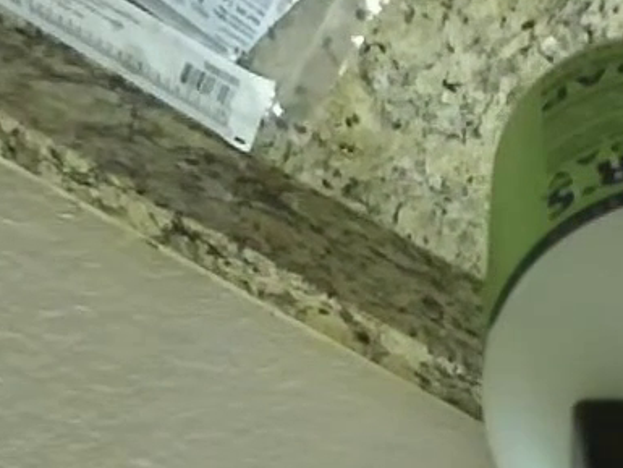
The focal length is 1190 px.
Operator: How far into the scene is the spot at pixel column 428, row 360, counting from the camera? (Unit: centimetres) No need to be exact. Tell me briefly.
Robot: I'd estimate 45 cm.
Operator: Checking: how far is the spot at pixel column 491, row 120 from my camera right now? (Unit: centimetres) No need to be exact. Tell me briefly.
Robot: It's 49 cm away.
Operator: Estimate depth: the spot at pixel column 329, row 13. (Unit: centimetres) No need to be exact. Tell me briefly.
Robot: It's roughly 51 cm from the lens.
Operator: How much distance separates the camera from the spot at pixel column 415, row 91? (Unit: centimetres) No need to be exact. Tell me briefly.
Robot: The spot at pixel column 415, row 91 sits about 50 cm away.
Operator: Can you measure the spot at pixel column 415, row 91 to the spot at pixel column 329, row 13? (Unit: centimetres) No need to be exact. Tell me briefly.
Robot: It's about 5 cm.
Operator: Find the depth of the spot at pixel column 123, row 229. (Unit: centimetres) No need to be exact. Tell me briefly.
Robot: About 48 cm.
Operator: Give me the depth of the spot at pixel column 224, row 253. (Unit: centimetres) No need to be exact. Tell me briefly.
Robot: 47 cm from the camera.
